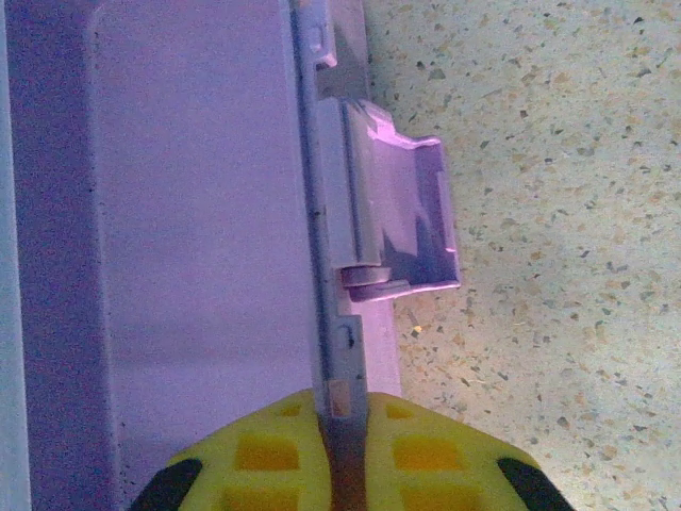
**How far is pixel <595, 98> from me, looking through this camera?**
Roughly 12.5 cm.

**Which is further into the scene, pixel <576, 324> or pixel <72, 164>?**
Pixel <72, 164>.

**Looking at this photo, what's the depth of pixel <238, 224>?**
Roughly 16.2 cm.

**which one is more distant pixel <651, 182> or pixel <146, 265>**
Pixel <146, 265>.

**What's the camera's distance to pixel <431, 375>?**
Roughly 14.1 cm.

